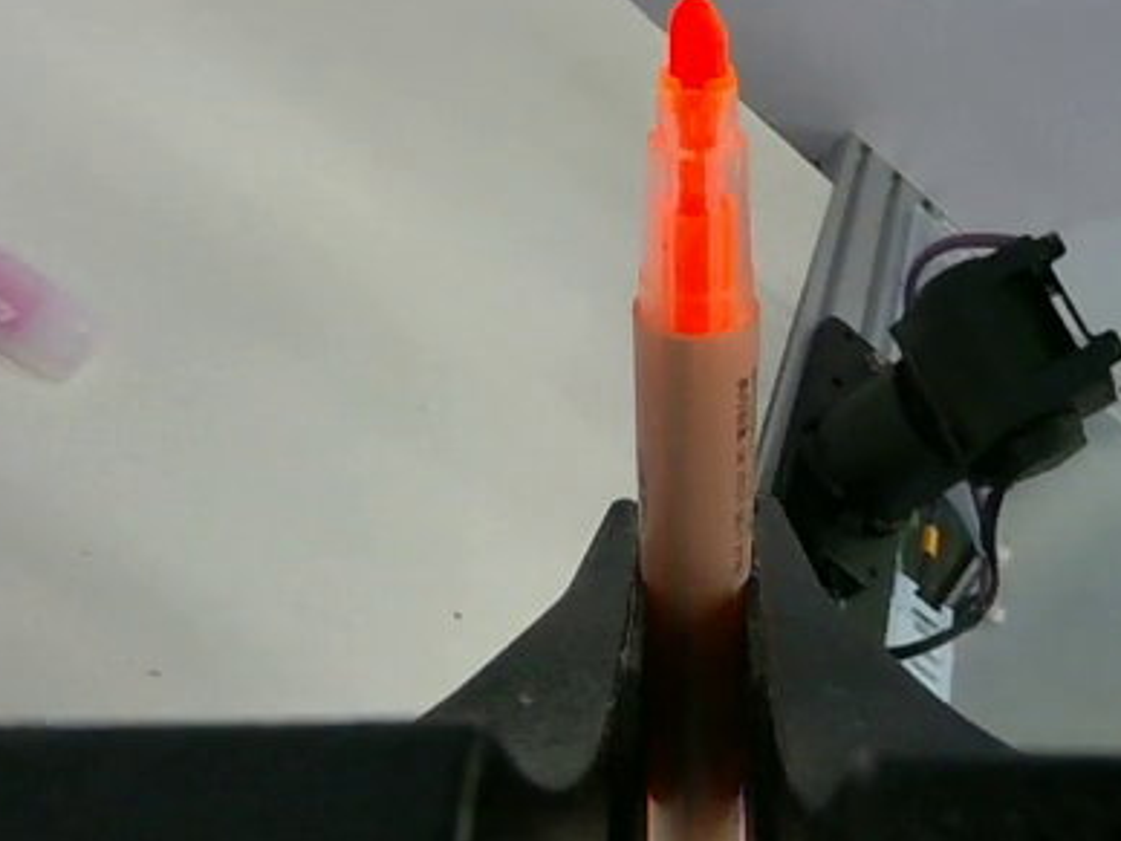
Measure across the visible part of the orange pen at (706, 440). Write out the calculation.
True span ~ 1.0 cm
Edges: (639, 440), (752, 440)
Span in the image = 752 - 639 = 113 px
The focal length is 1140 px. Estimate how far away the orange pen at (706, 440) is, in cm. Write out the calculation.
Depth = focal length * true span / span in the image = 1140 * 1.0 / 113 = 10.1 cm
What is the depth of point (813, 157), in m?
0.785
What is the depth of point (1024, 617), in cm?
59.8
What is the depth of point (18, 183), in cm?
35.4
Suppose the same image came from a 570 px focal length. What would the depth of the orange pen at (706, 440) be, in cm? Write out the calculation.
Depth = focal length * true span / span in the image = 570 * 1.0 / 113 = 5.0 cm
